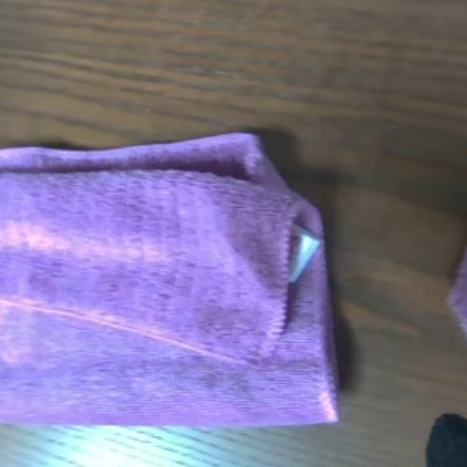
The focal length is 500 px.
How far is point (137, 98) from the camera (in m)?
0.220
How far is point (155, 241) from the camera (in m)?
0.197
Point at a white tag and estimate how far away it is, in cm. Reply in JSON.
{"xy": [306, 239], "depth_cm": 17.9}
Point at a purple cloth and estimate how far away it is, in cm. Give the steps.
Location: (31, 285)
Endpoints: (26, 149), (26, 421)
Apparent size = 421 - 149 = 272 px
Actual size ≈ 12.1 cm
Distance from the camera = focal length · actual size / apparent size = 500 · 12.1 / 272 = 22.2 cm
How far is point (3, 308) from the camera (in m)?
0.221
